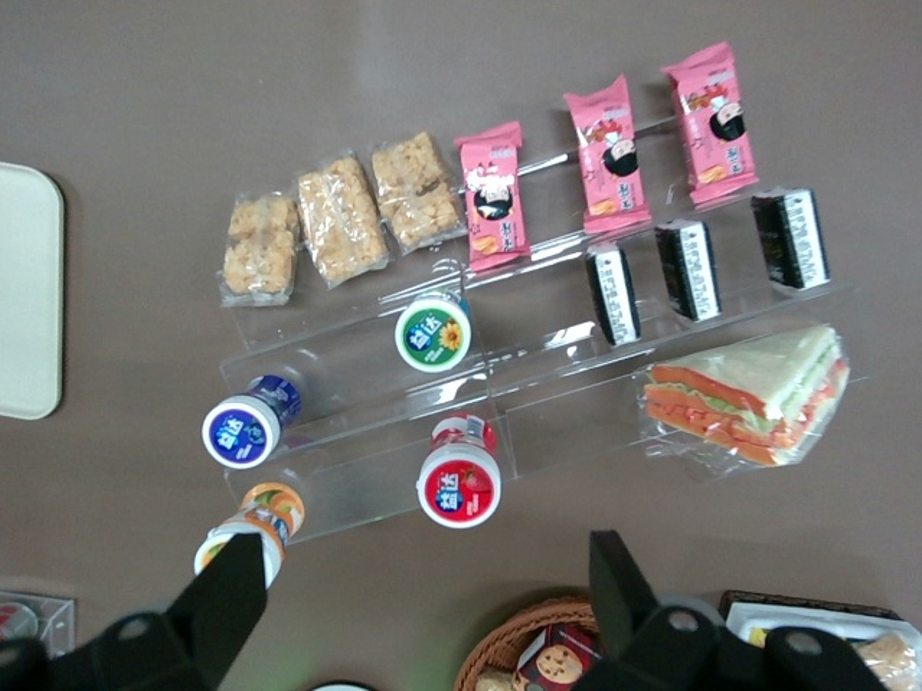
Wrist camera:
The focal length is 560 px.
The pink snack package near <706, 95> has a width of 2.0 in.
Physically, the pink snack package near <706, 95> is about 4.7 in in length.
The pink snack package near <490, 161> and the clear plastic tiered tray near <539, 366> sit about 8.5 in from each other.
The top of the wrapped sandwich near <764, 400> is 10.0 in above the tabletop.
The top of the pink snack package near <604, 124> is 2.6 in above the tabletop.
